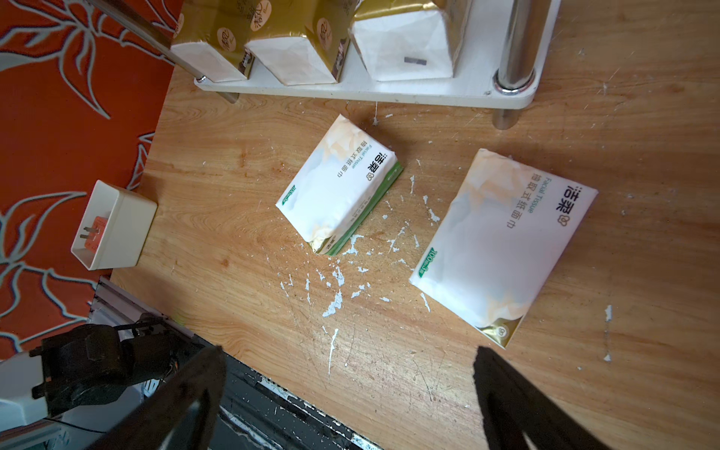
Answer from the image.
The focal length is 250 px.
Is the white tissue pack at [516, 213] to your left, gripper-wise? (yes/no)
No
Quick check: fingertips to the white tissue pack at [516, 213], along the approach axis, how far (cm)?
The white tissue pack at [516, 213]: 12.4cm.
